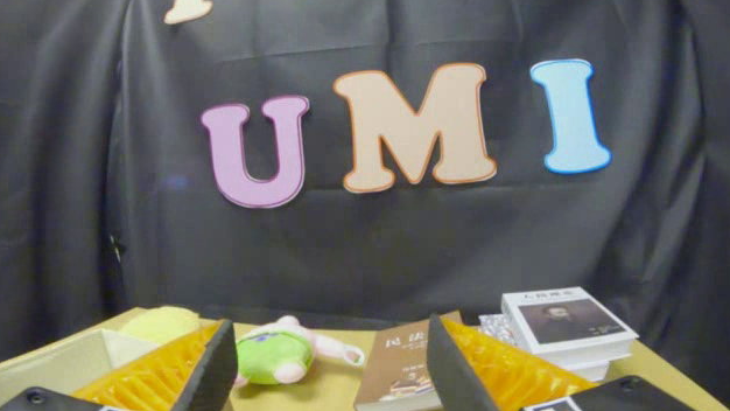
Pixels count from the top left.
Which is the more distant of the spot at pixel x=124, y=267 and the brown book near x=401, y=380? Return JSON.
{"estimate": "spot at pixel x=124, y=267"}
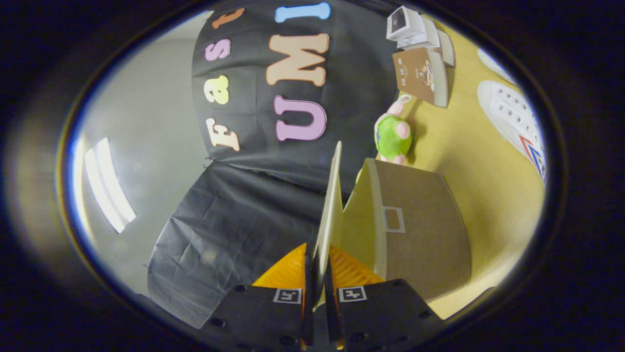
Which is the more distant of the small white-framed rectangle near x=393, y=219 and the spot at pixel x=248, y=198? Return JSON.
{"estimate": "spot at pixel x=248, y=198"}
